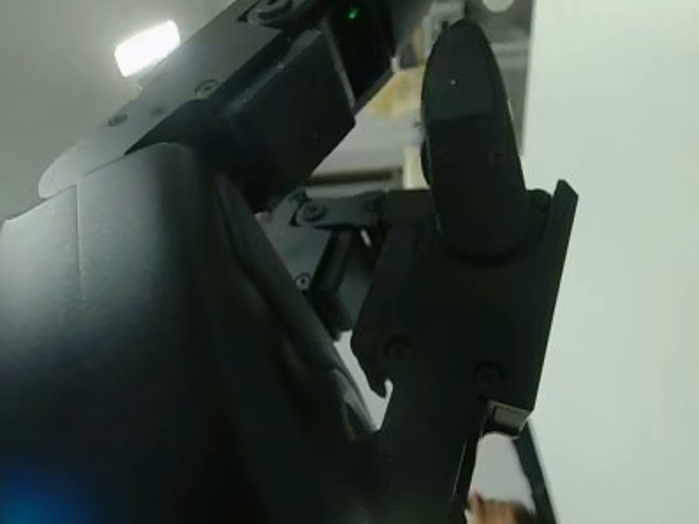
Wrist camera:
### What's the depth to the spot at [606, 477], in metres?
0.44m

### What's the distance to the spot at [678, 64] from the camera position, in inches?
11in

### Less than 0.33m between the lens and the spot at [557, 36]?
No

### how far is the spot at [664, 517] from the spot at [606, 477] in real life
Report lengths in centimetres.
11cm

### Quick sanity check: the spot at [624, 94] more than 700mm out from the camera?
No

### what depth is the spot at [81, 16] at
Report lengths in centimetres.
316cm

